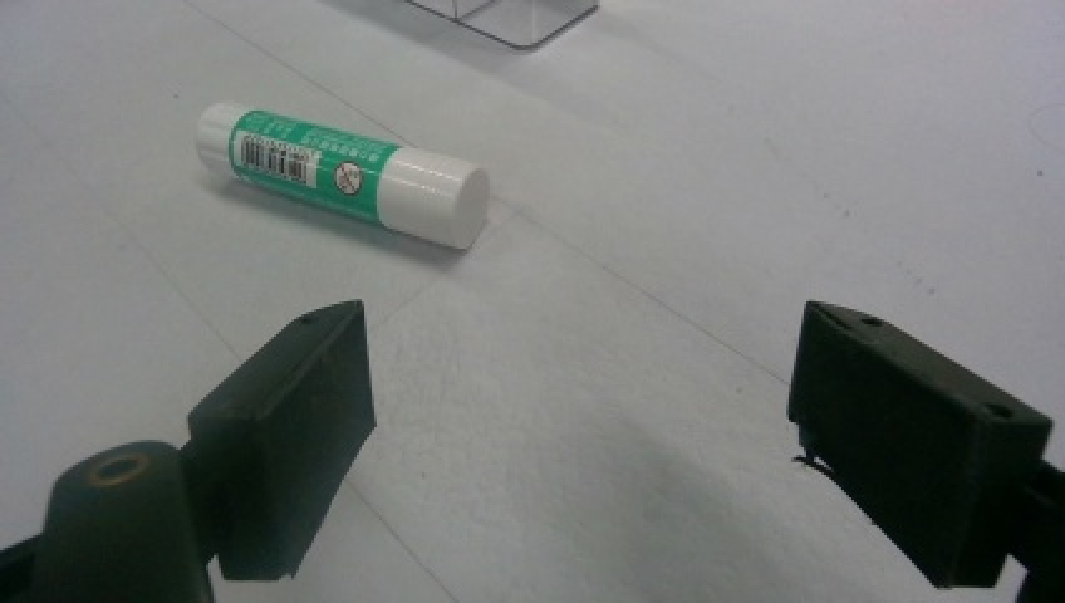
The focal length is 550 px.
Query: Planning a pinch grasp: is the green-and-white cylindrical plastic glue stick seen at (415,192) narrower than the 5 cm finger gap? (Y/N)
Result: Y
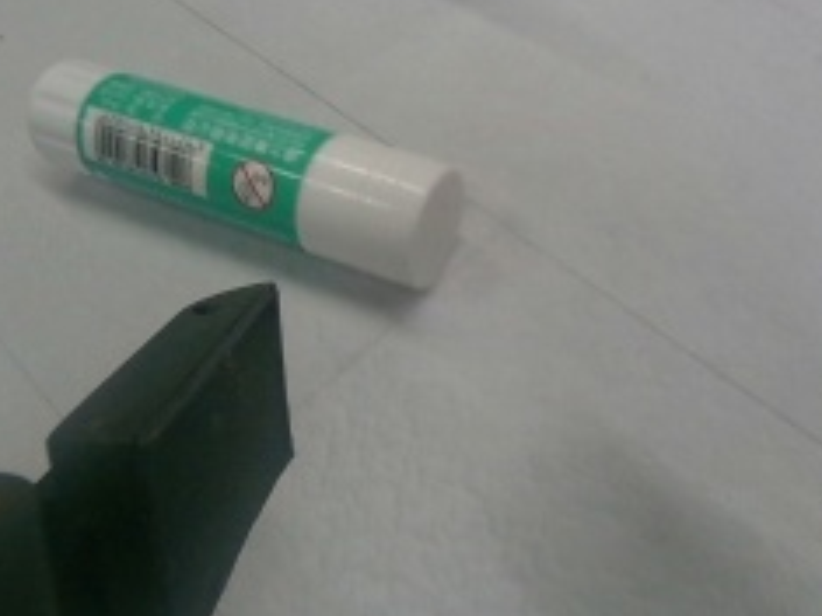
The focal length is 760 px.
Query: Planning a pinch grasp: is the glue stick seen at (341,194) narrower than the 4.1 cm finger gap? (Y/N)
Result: Y
